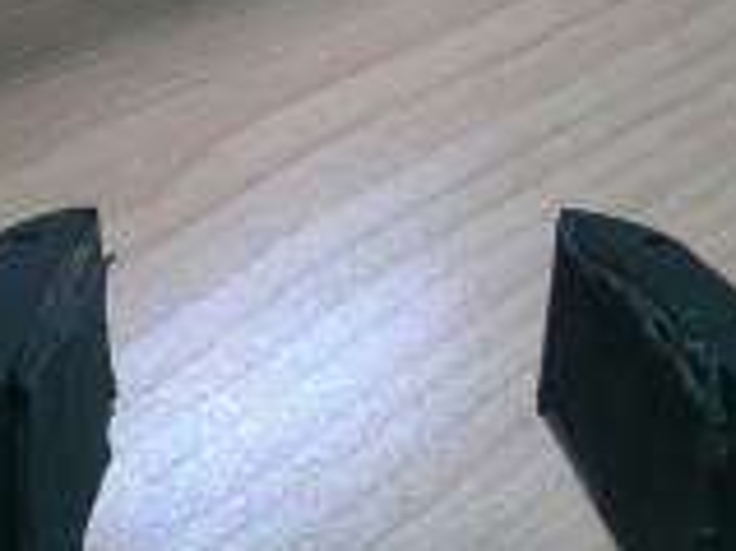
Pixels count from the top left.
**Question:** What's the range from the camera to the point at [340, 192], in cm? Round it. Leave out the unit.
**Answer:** 17

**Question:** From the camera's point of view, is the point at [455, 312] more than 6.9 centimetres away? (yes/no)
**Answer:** yes

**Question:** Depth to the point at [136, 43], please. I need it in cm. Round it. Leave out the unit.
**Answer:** 18

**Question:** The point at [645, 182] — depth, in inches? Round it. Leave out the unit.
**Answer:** 8

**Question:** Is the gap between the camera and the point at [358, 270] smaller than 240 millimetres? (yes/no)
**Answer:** yes

